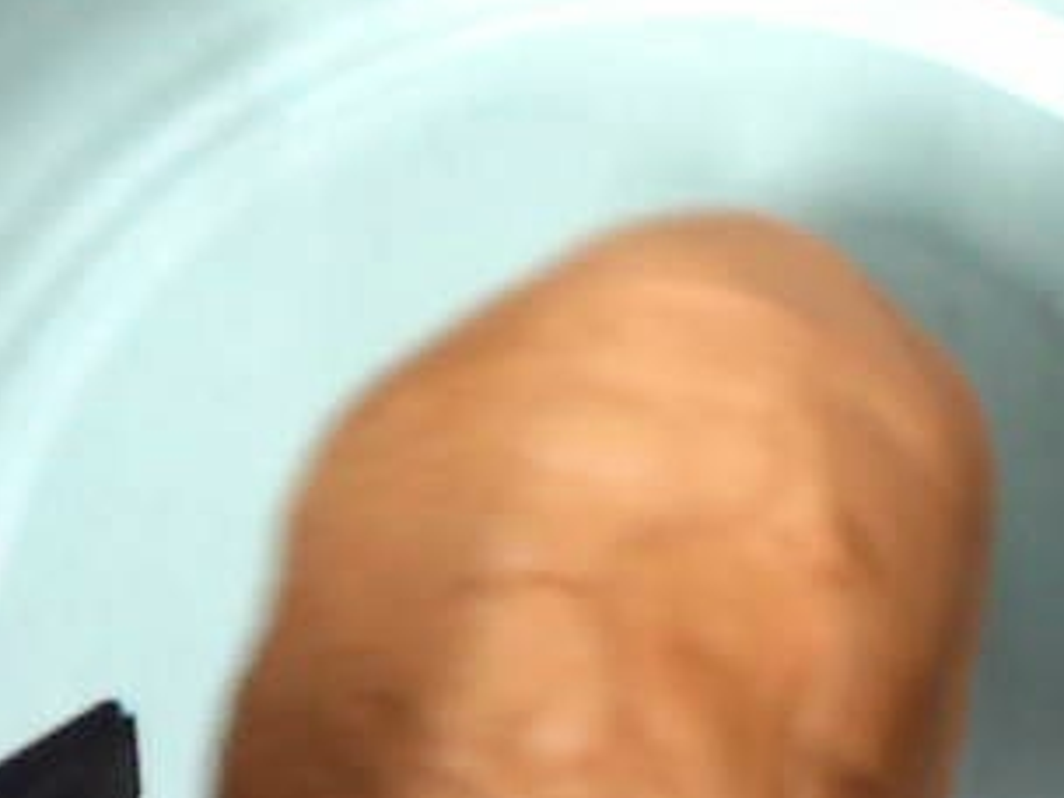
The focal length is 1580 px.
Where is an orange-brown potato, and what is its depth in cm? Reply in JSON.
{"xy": [607, 687], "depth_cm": 9.8}
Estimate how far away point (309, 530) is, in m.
0.108
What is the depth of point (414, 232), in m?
0.162
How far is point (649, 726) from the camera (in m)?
0.097
